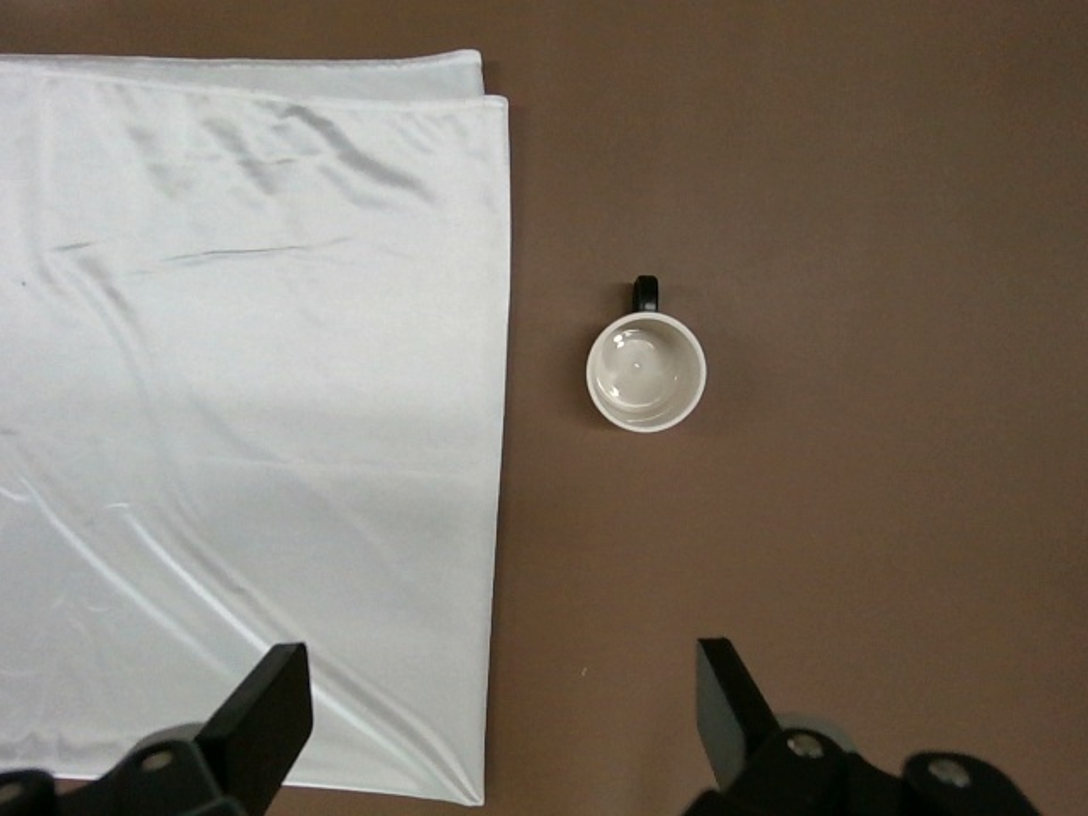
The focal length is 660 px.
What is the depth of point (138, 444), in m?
0.630
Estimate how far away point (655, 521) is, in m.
0.620
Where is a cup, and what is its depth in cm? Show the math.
Pixel: (648, 364)
Edge pixels: (613, 323), (679, 421)
Size in pixels = √((679 − 613)² + (421 − 323)²) = 118 px
Real size ≈ 10.2 cm
Depth = focal length × real size / size in pixels = 660 × 10.2 / 118 = 57.1 cm
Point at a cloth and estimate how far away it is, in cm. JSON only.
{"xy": [255, 254], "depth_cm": 60.4}
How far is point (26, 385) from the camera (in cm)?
62.7
